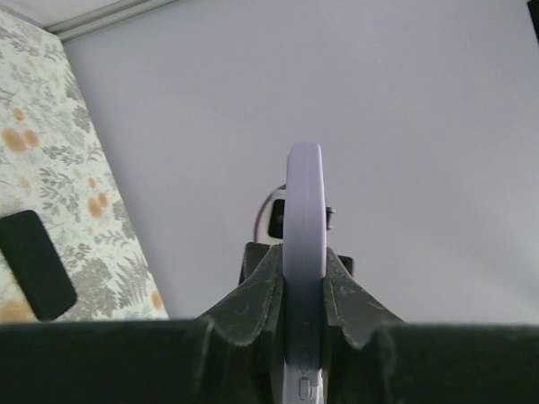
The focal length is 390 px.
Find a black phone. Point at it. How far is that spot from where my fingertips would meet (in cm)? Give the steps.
Where the fingertips would meet: pixel (304, 252), depth ≈ 14.9 cm
Black phone: pixel (18, 230), depth ≈ 50.7 cm
Forward = object depth - fingertip depth = 50.7 - 14.9 = 35.8 cm
Right of the fingertips ≈ -38.5 cm
Down from the fingertips ≈ 1.7 cm
Distance = √(forward² + right² + down²) = √(35.8² + (-38.5)² + 1.7²) = 52.6 cm
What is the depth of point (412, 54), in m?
0.810
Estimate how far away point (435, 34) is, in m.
0.804
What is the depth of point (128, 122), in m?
0.838
